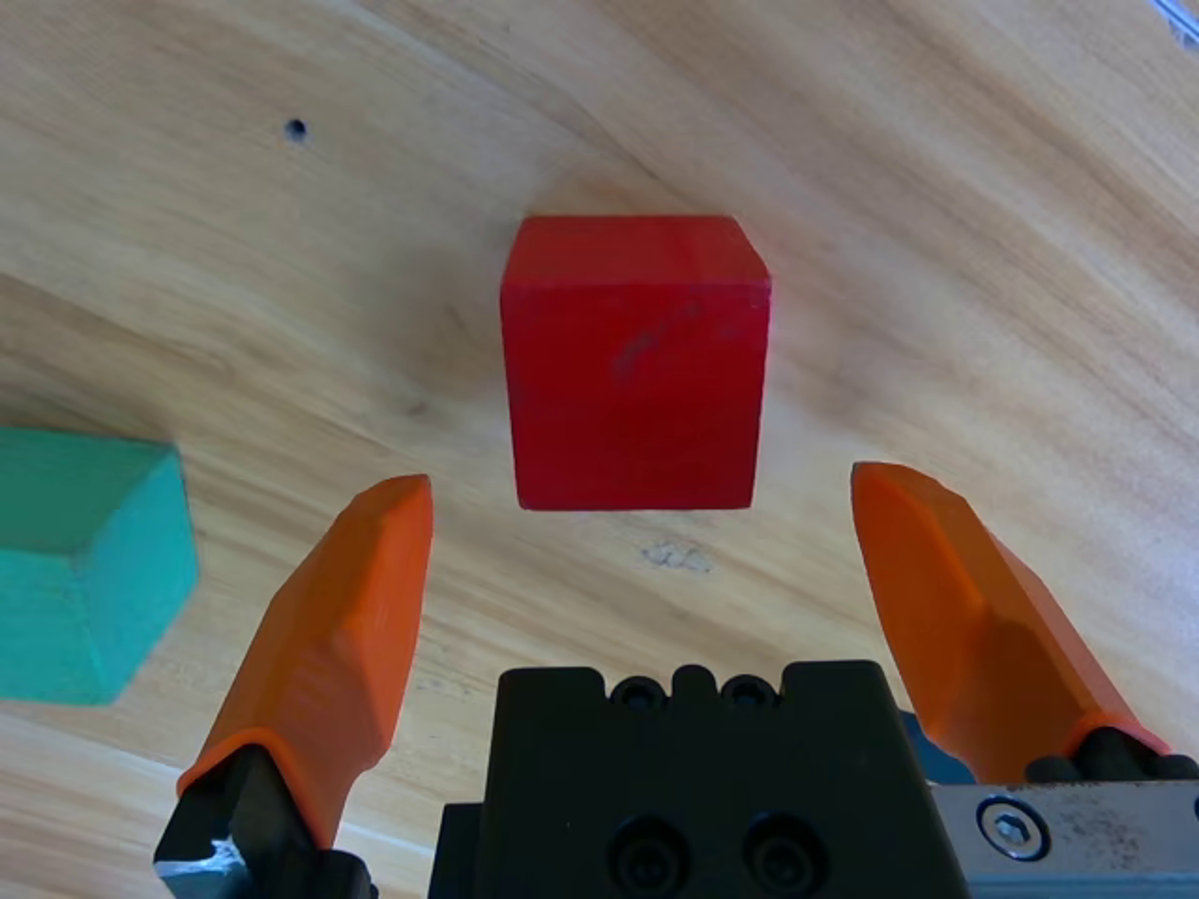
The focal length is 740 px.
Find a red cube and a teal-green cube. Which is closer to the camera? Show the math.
Red cube: pixel (636, 358), depth ≈ 11.1 cm
Teal-green cube: pixel (75, 559), depth ≈ 13.4 cm
Compare the depths: 11.1 < 13.4
Closer to the camera: red cube
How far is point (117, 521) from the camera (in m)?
0.15
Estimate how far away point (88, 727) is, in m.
0.22
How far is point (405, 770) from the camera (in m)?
0.23
